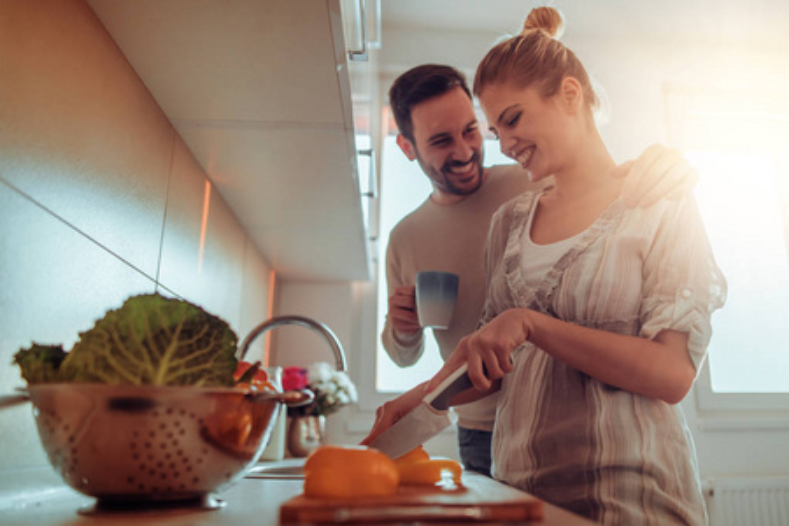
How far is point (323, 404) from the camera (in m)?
1.738
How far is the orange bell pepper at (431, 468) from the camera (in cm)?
57.9
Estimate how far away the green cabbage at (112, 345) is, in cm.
45.7
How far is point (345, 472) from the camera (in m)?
0.456
